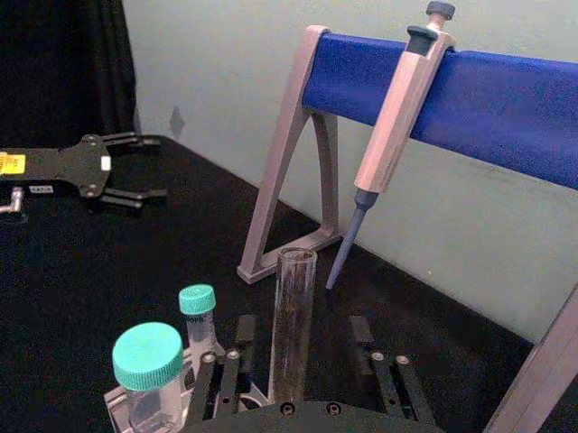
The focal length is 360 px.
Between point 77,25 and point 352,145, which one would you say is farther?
point 77,25

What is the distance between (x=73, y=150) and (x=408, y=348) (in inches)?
15.24

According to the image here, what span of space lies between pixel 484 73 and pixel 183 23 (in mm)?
605

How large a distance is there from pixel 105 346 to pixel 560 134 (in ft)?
1.266

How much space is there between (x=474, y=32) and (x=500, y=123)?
154 millimetres

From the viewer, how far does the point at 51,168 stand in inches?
13.00

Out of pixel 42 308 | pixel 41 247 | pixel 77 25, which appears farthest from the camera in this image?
pixel 77 25

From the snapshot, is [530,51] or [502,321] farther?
[502,321]

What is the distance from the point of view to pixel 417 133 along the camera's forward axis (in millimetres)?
269

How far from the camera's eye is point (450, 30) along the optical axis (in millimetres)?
345

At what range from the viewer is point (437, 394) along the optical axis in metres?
0.308

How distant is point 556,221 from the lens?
32.9cm

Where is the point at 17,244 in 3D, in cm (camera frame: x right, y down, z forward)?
(-34.1, 3.5, 44.6)

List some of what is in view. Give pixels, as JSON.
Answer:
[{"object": "test tube", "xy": [294, 317]}]

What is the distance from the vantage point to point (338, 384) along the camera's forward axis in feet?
1.015

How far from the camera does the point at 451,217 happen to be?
0.402 meters

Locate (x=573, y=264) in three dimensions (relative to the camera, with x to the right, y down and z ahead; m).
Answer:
(0.269, 0.045, 0.330)

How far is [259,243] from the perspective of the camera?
15.57 inches
